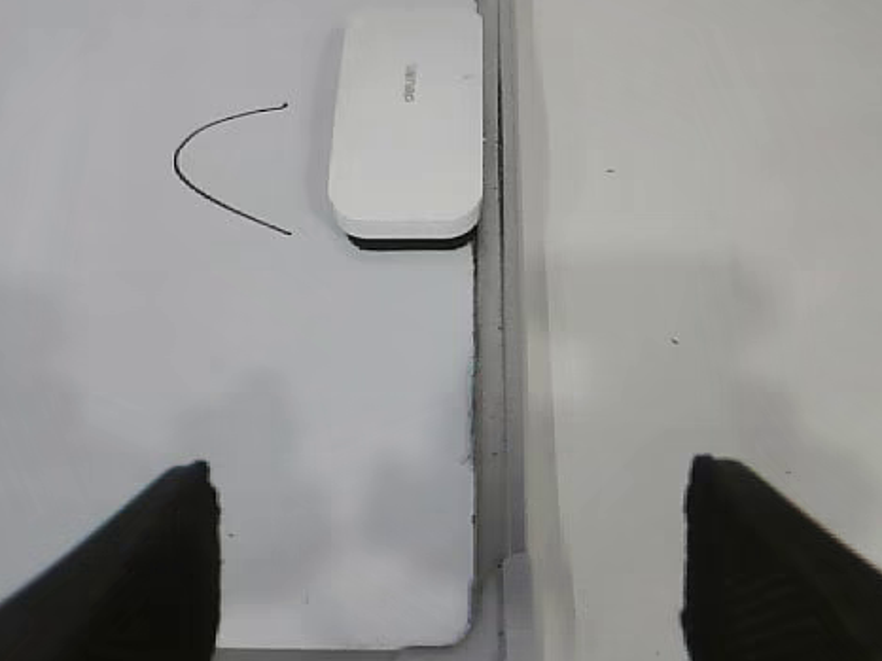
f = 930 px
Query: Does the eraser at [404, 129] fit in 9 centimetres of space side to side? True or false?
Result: true
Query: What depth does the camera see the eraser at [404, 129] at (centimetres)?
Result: 38.4
